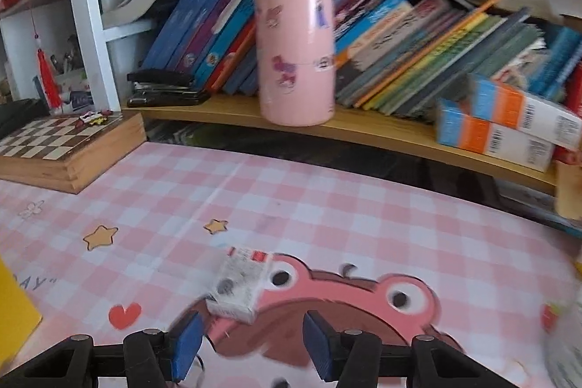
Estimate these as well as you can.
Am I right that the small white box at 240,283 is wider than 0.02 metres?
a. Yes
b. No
a. Yes
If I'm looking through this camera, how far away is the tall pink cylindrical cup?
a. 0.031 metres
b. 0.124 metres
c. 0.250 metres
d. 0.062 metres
c. 0.250 metres
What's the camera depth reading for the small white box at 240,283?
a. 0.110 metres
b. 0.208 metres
b. 0.208 metres
